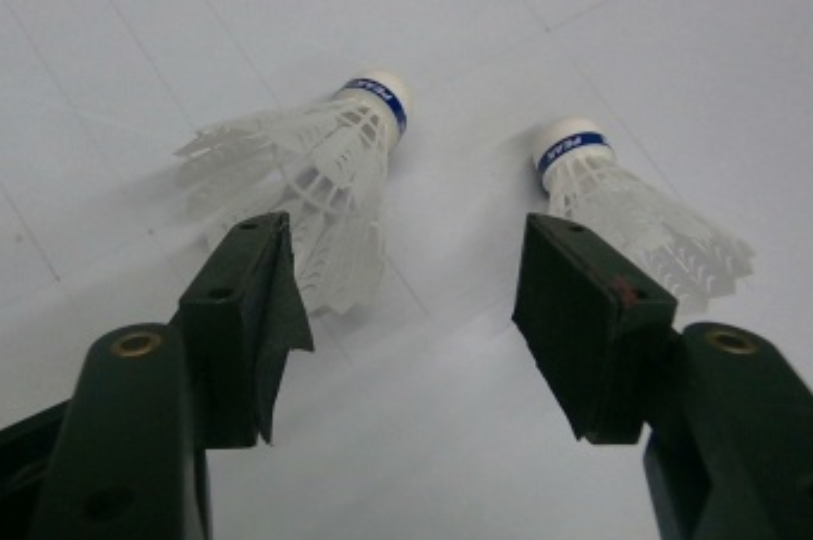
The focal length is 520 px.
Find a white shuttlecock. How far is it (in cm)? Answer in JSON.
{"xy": [692, 256], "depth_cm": 16.8}
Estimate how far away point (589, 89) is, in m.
0.216
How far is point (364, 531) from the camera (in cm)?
15.3
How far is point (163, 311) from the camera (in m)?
0.158
